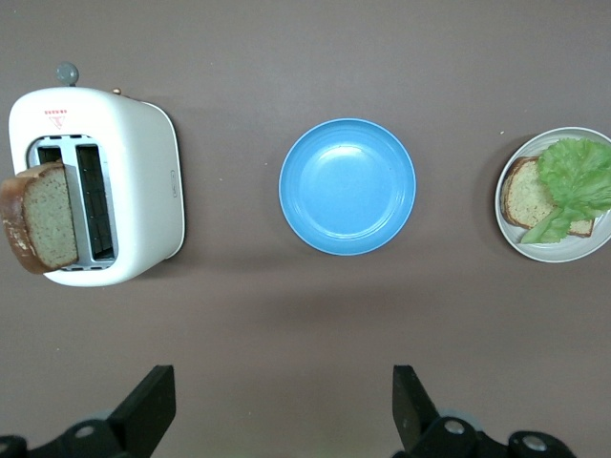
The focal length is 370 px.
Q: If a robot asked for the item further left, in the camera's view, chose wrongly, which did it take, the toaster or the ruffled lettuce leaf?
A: the ruffled lettuce leaf
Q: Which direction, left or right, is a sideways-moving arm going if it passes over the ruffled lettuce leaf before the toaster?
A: left
